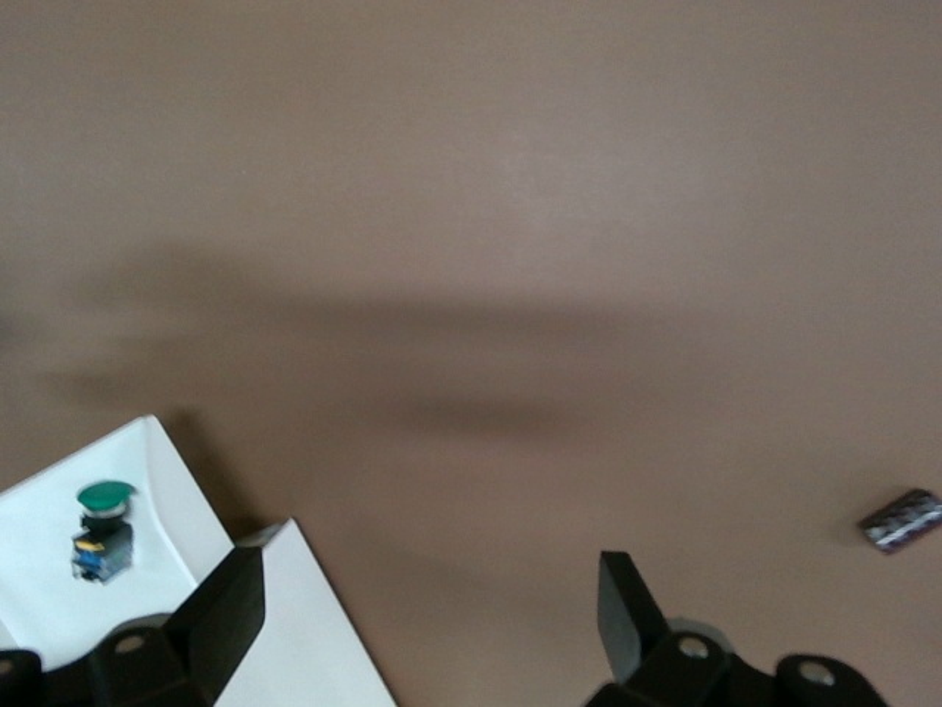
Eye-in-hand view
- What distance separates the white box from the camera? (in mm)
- The range from the camera to the white box is 498 mm.
